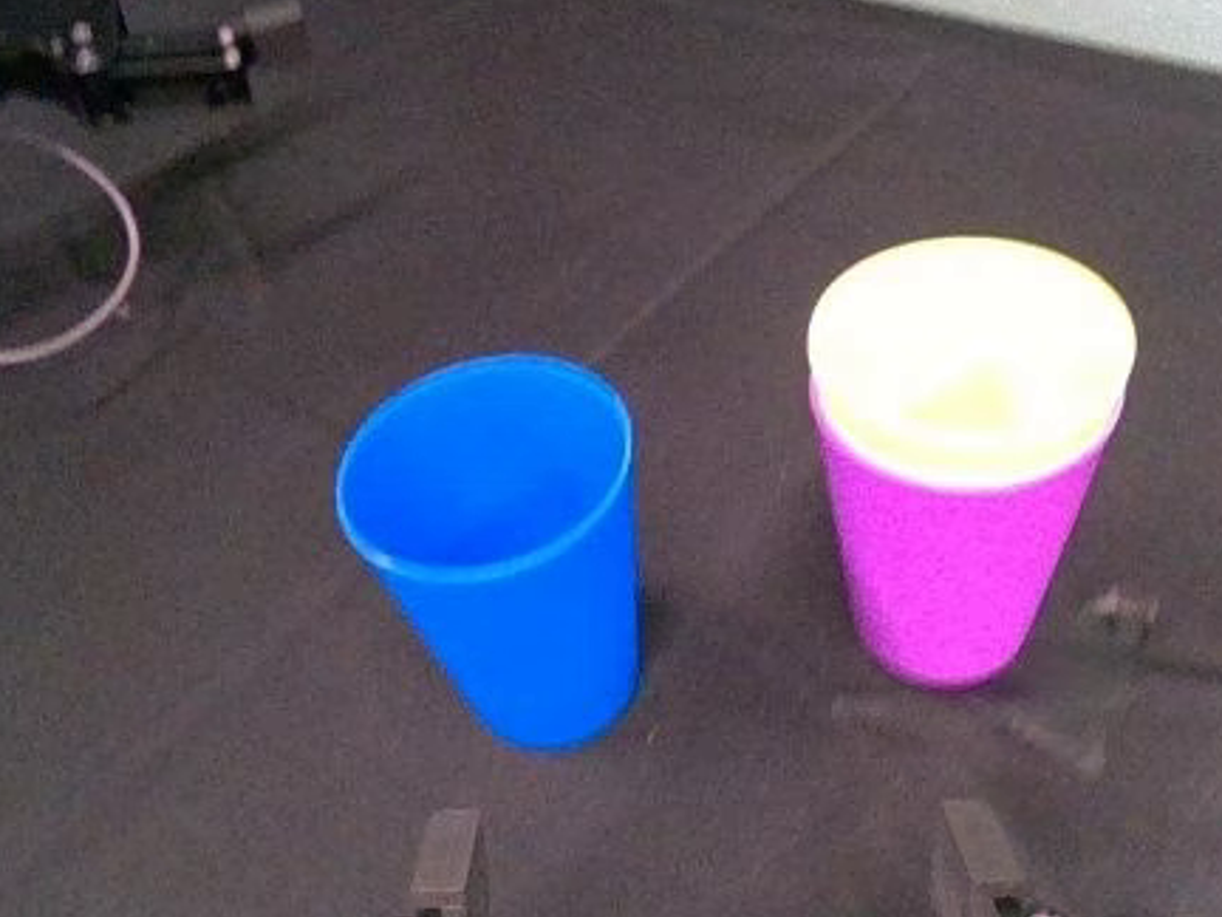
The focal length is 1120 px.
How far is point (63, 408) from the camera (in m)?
0.40
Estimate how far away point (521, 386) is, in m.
0.26
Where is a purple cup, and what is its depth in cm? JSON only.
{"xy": [957, 578], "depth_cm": 23.7}
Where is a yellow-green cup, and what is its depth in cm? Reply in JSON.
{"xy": [968, 355], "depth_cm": 22.7}
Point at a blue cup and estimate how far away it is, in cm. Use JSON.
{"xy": [502, 533], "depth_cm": 28.6}
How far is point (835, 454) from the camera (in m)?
0.23
